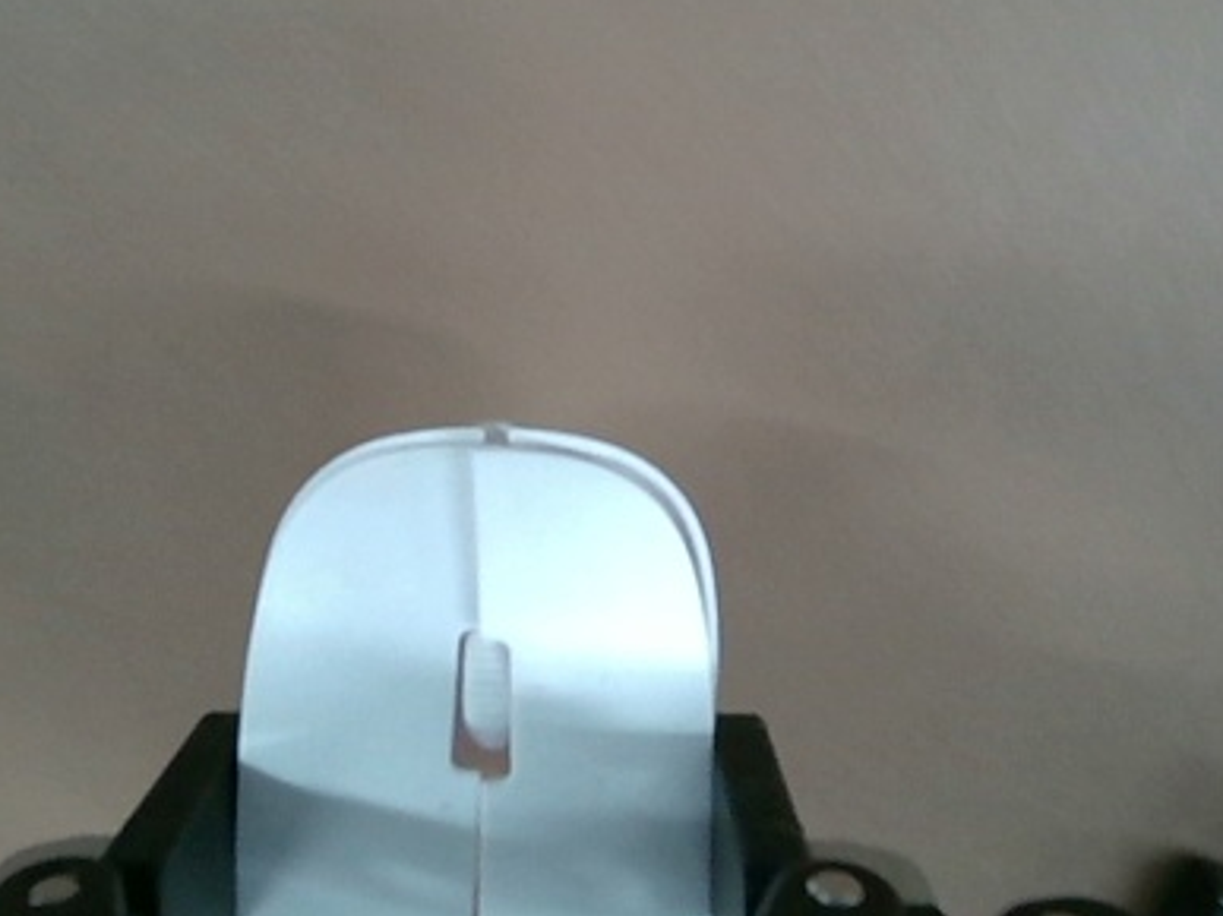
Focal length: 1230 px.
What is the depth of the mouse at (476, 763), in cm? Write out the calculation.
Real span ≈ 5.3 cm
Edge pixels: (240, 761), (711, 766)
Span in the image = sqrt((711 - 240)^2 + (766 - 761)^2) = 471 px
Depth = focal length * real span / span in the image = 1230 * 5.3 / 471 = 13.8 cm
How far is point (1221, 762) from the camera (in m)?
0.222
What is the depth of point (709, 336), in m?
0.212
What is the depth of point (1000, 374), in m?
0.210
